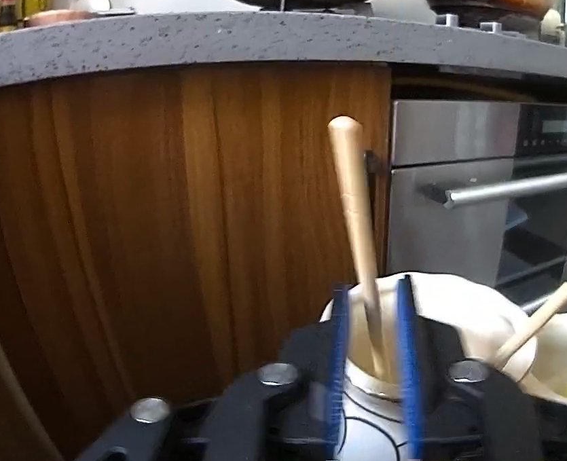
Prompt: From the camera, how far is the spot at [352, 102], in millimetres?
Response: 401 millimetres

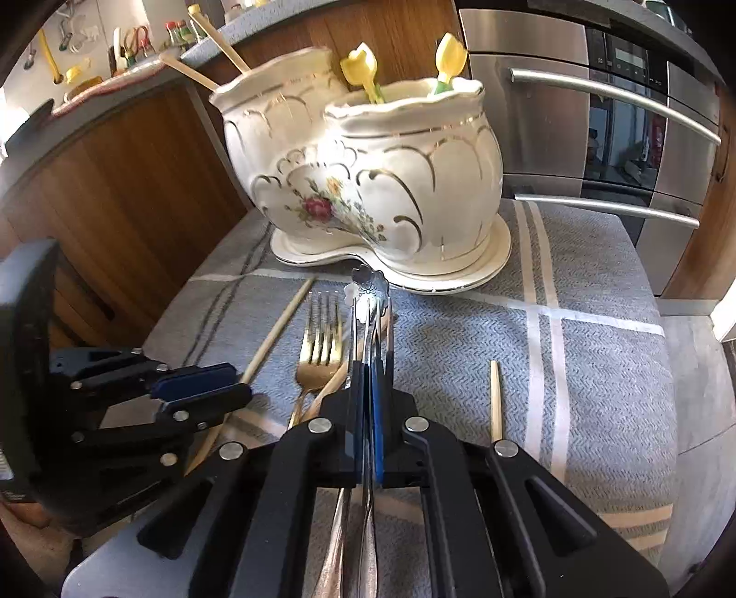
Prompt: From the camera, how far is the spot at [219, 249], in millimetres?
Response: 292 millimetres

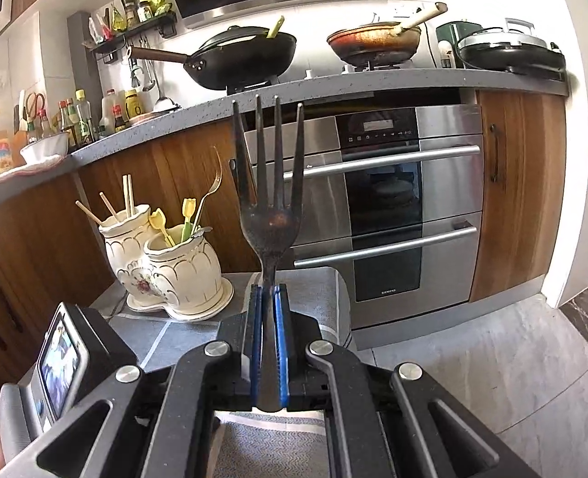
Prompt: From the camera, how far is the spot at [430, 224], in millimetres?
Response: 664 millimetres

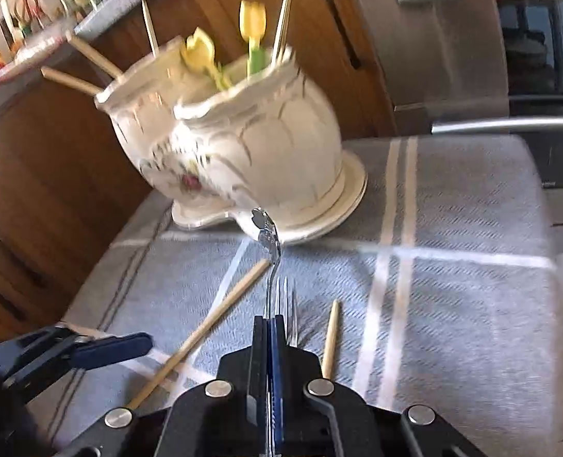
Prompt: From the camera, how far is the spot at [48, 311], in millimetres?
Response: 377 millimetres

